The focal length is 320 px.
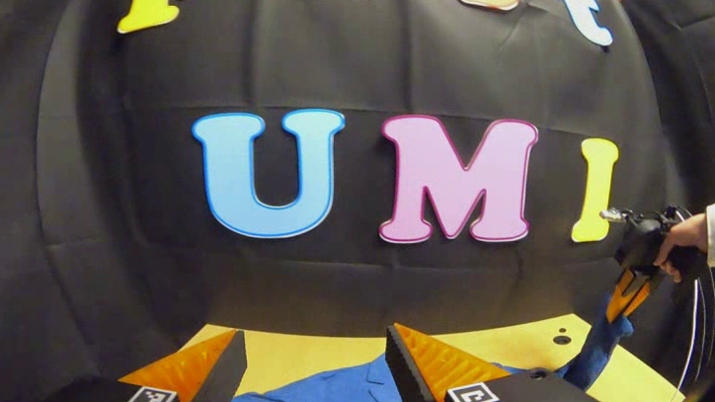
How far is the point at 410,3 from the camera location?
21.38 inches

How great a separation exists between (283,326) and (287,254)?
24.0 centimetres

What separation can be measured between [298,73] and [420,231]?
45.0cm

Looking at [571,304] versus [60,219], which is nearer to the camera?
[60,219]

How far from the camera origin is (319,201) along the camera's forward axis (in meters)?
0.634

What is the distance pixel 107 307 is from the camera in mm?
609

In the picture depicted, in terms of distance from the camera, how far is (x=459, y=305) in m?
0.729

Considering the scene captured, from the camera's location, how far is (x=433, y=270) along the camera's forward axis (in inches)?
27.46

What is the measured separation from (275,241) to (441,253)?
0.373 m

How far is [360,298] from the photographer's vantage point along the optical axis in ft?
2.340

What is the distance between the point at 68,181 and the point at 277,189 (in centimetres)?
53.9

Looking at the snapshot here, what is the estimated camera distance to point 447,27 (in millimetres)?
559

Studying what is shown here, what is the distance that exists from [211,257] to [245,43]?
1.835ft

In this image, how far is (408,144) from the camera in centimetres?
62.1

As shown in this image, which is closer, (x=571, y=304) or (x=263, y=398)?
(x=263, y=398)

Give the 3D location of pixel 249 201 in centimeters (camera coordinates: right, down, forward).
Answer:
(-22.7, 0.3, 63.7)

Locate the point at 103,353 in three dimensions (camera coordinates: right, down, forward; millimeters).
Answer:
(-691, 503, 572)

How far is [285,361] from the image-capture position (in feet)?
2.042

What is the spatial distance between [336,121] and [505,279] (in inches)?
22.94

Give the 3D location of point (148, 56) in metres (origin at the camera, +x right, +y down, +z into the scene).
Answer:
(-0.484, -0.395, 0.556)
